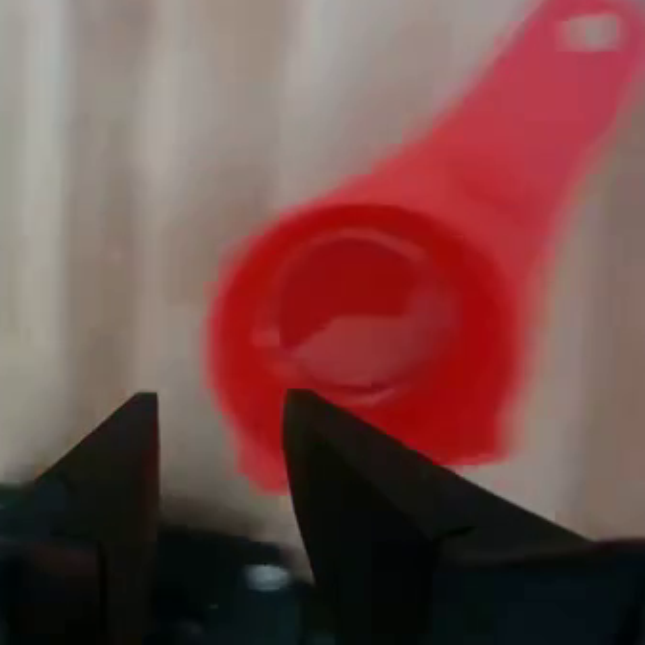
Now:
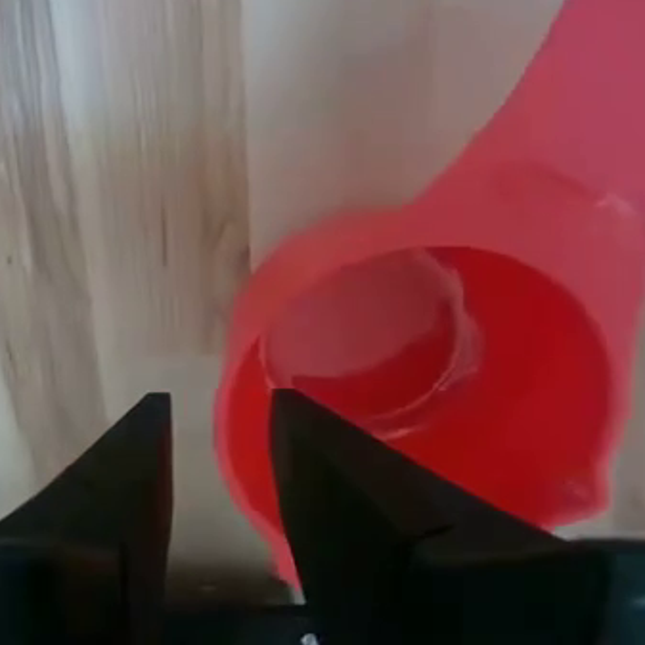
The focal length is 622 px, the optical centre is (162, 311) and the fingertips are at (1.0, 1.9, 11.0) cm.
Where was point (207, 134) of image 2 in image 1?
[251, 133]
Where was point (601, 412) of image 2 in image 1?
[503, 372]
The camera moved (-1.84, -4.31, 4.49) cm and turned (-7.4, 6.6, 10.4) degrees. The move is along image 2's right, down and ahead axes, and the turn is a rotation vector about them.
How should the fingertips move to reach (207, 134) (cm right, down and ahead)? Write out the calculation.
Same point in image 1: (251, 133)
Lens distortion: small
Corrected for the turn = (251, 133) rotated by (7.4, -6.6, -10.4) degrees = (139, 37)
Parallax in y = 37 − 134 = -97 px
Pixels from centre = 37 − 311 = -274 px
Depth = (focal length × move down − pixels from centre × move ahead) ÷ parallax = (622 × (-4.31) − (-274) × 4.49) ÷ (-97) = (-2680.82 − (-1230.26)) ÷ (-97) = -1450.56 ÷ (-97) = 15.0 cm
Right of the camera = (x − centre x) × depth ÷ focal length = (207 − 162) × 15.0 ÷ 622 = 1.1 cm
Down from the camera = (y − centre y) × depth ÷ focal length = (134 − 311) × 15.0 ÷ 622 = -4.3 cm
From the fingertips = (right, down, depth) − fingertips = (1.1, -4.3, 15.0) − (1.0, 1.9, 11.0) = (0.1, -6.2, 4.0) cm
Between the fingers? no
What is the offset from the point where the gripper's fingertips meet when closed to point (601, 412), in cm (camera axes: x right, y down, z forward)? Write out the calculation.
Same point in image 1: (503, 372)
Lens distortion: small
Corrected for the turn = (503, 372) rotated by (7.4, -6.6, -10.4) degrees = (414, 238)
Parallax in x = 414 − 601 = -187 px
Pixels from centre = 414 − 162 = 252 px
Depth = (focal length × move right − pixels from centre × move ahead) ÷ parallax = (622 × (-1.84) − 252 × 4.49) ÷ (-187) = (-1144.48 − 1131.48) ÷ (-187) = -2275.96 ÷ (-187) = 12.2 cm
Right of the camera ≈ 8.8 cm
Down from the camera ≈ 2.0 cm
From the fingertips = (right, down, depth) − fingertips = (8.8, 2.0, 12.2) − (1.0, 1.9, 11.0) = (7.8, 0.1, 1.2) cm
Between the fingers? no
